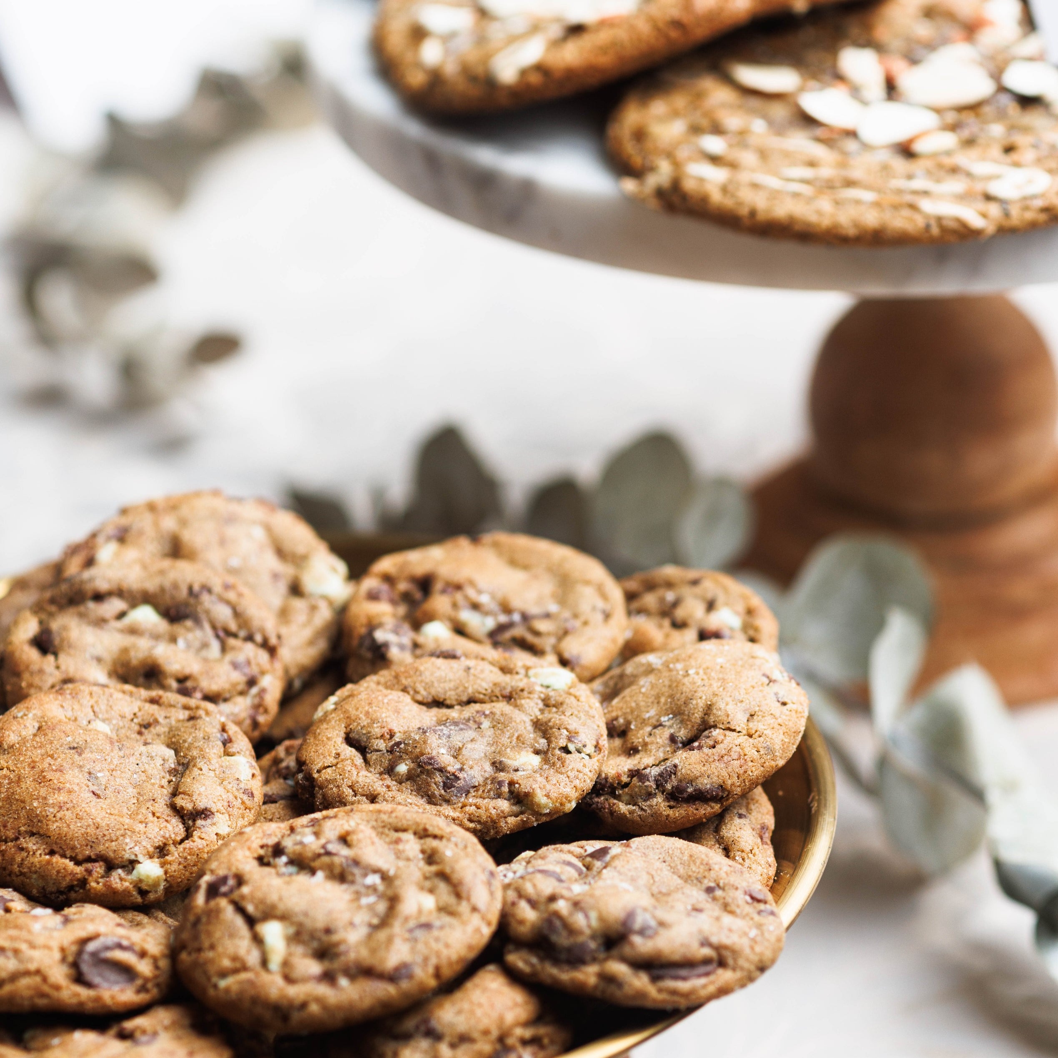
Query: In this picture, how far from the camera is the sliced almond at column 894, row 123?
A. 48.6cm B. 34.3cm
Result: A.
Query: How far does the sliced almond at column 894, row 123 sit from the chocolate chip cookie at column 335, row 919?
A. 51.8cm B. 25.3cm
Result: B.
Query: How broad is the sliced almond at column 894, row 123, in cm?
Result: 1.0cm
